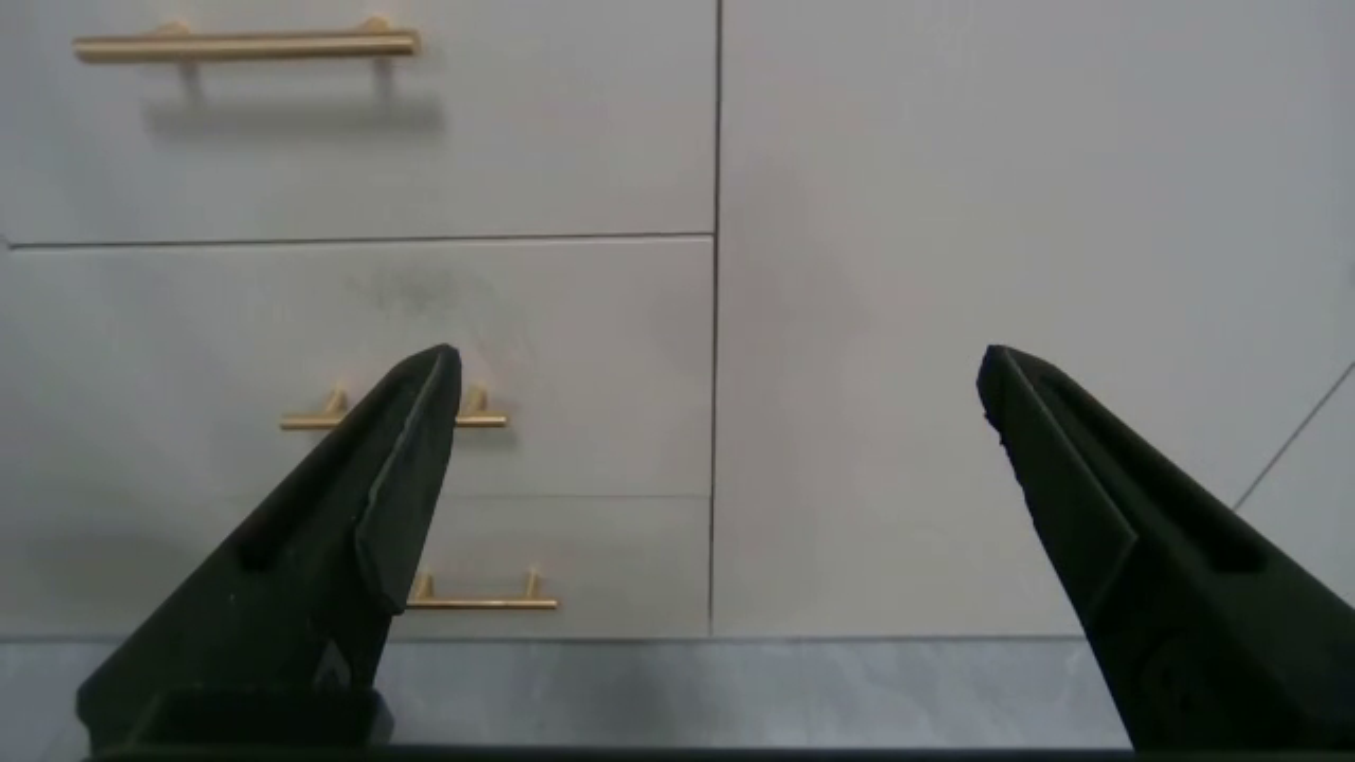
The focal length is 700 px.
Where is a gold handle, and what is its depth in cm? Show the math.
Position in the image: (166, 45)
Edge pixels: (72, 44), (418, 37)
Size in pixels = √((418 − 72)² + (44 − 37)²) = 346 px
Real size ≈ 14.0 cm
Depth = focal length × real size ÷ size in pixels = 700 × 14.0 ÷ 346 = 28.3 cm
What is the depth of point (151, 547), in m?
0.58
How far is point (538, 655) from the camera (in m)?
0.75
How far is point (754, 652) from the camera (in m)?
0.74
